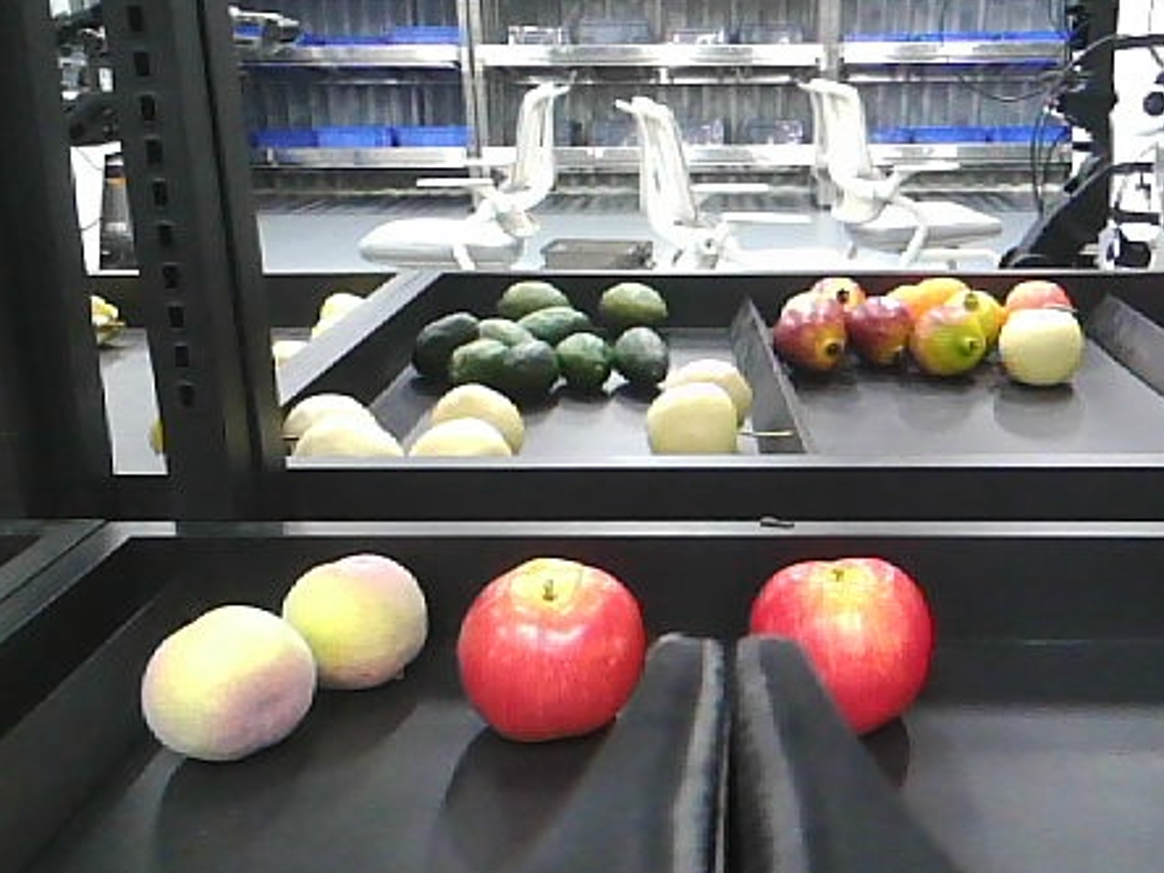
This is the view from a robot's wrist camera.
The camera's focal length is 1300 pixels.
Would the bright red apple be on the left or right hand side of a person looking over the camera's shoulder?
right

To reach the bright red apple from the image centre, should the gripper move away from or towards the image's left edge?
away from

